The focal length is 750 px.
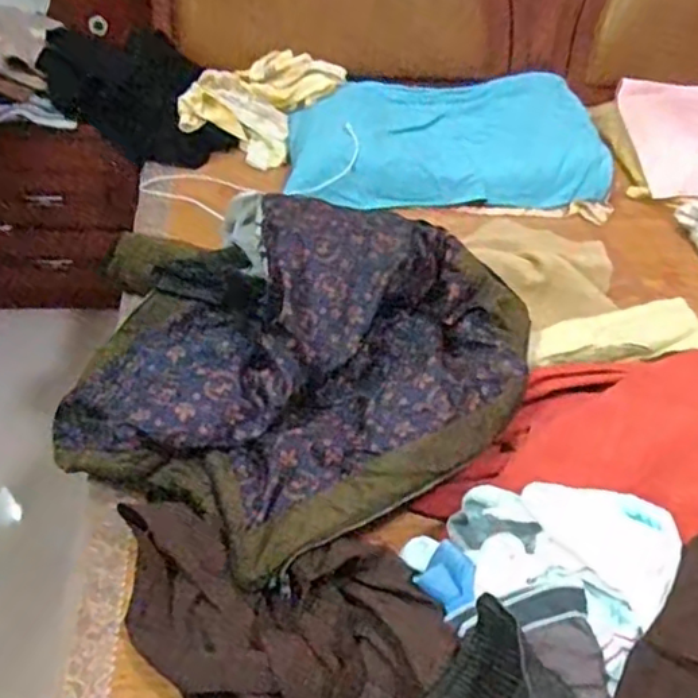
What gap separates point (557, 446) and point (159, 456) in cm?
46.8

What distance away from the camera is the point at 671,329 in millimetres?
1085

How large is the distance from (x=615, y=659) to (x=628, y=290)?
816mm

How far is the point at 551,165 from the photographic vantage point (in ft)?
5.008

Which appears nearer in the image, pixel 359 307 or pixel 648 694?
pixel 648 694

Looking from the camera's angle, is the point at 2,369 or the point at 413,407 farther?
the point at 2,369

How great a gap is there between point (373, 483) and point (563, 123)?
107.2cm

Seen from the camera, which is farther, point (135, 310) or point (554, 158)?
point (554, 158)

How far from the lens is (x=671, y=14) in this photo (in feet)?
5.919

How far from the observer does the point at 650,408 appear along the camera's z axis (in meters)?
0.900

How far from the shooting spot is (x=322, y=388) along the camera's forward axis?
91.8 cm

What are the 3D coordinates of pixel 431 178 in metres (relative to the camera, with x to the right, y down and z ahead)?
(0.164, -0.338, 1.477)

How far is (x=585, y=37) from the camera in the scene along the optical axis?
1.790 m

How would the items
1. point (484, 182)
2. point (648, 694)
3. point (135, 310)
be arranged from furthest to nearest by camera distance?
1. point (484, 182)
2. point (135, 310)
3. point (648, 694)

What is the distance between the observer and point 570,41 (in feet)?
5.873

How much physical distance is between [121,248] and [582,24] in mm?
1264

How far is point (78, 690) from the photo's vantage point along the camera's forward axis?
2.305 feet

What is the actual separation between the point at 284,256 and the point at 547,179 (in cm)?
80.4

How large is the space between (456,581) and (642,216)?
3.385 feet

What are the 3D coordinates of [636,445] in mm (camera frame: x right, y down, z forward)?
(336, 113, 871)

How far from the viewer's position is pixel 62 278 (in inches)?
70.02

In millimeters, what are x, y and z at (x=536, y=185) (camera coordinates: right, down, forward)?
(379, -330, 1503)

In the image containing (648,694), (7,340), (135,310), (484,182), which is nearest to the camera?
(648,694)
